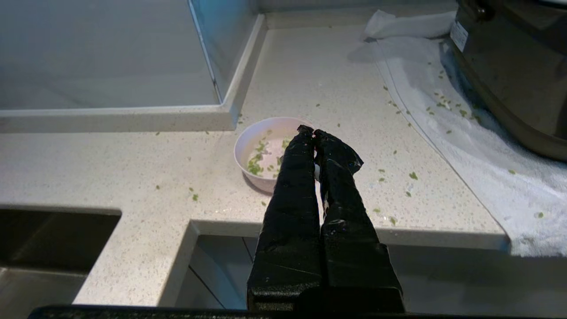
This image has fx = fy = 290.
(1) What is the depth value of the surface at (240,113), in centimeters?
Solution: 53.2cm
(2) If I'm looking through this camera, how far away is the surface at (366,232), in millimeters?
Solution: 83mm
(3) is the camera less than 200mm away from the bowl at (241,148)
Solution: no
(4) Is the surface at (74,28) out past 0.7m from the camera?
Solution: no
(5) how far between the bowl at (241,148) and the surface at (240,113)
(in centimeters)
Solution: 13.7cm
